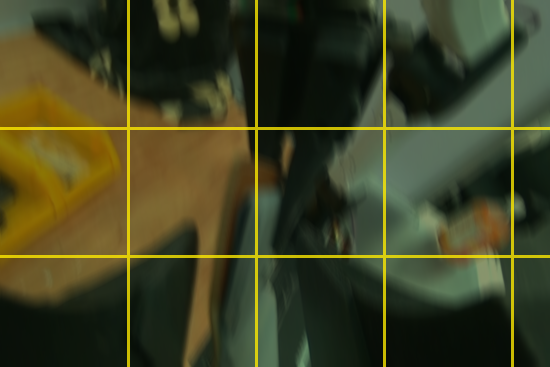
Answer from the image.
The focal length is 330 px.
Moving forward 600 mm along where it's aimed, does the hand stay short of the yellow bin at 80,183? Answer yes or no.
no
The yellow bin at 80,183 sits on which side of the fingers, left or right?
left
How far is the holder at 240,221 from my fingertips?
approx. 3 mm
